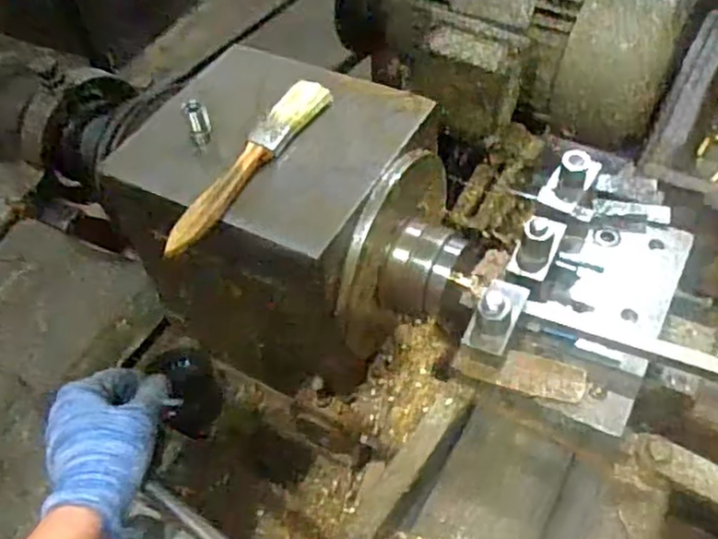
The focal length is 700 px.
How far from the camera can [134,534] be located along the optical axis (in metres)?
0.654

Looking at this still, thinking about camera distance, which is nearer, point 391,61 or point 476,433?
point 476,433

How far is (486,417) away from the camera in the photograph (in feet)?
1.552

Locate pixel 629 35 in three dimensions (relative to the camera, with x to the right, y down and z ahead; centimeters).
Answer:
(24.4, -21.0, 62.8)

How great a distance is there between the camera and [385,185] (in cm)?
43.2

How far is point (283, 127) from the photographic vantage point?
0.454 metres

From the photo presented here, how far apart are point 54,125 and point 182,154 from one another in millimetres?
134

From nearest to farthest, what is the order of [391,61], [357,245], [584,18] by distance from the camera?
1. [357,245]
2. [584,18]
3. [391,61]

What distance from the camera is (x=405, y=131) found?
1.510ft

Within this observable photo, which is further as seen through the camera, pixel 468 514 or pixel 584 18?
pixel 584 18

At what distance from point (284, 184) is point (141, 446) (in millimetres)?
201

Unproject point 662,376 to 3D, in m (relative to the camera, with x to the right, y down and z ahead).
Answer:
(0.217, 0.076, 0.498)

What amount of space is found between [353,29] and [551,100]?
251 millimetres

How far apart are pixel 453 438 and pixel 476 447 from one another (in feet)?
0.056

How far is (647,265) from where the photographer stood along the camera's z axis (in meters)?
0.502

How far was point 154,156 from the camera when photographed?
0.479 metres

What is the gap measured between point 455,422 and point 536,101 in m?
0.369

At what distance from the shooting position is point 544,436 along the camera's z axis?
0.457 metres

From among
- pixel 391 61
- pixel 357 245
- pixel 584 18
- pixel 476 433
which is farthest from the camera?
pixel 391 61

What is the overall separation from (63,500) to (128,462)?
0.144 ft

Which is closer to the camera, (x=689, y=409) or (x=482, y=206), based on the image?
(x=689, y=409)

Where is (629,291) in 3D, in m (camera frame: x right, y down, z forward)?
(0.189, 0.015, 0.490)

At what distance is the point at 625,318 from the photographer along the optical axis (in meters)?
0.468
